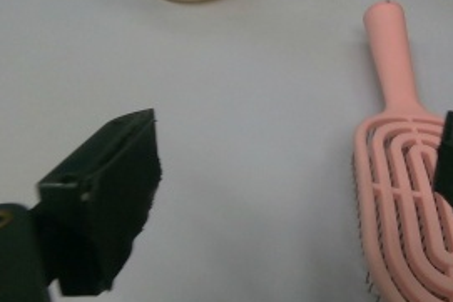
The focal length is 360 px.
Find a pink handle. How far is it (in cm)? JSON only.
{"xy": [385, 22], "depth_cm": 25.9}
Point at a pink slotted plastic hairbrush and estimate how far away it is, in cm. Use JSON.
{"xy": [433, 274], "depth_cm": 14.3}
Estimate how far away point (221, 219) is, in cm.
19.4
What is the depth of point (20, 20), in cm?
32.4
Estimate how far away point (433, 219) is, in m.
0.158
